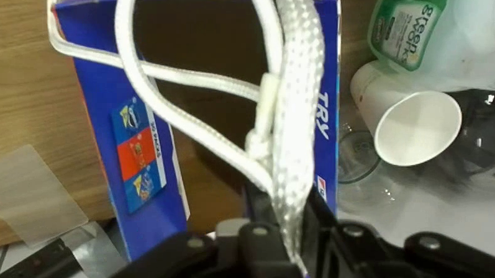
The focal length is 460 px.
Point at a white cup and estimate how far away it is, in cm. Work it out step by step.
Location: (410, 114)
Edges: (380, 157), (414, 86)
Span in pixels = √((414 - 380)² + (157 - 86)²) = 79 px
True span ≈ 8.0 cm
Distance = focal length × true span / span in pixels = 460 × 8.0 / 79 = 46.6 cm
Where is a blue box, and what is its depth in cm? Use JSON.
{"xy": [125, 120], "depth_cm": 33.1}
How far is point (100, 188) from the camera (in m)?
0.589
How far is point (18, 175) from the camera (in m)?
0.565
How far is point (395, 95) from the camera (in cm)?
45.2
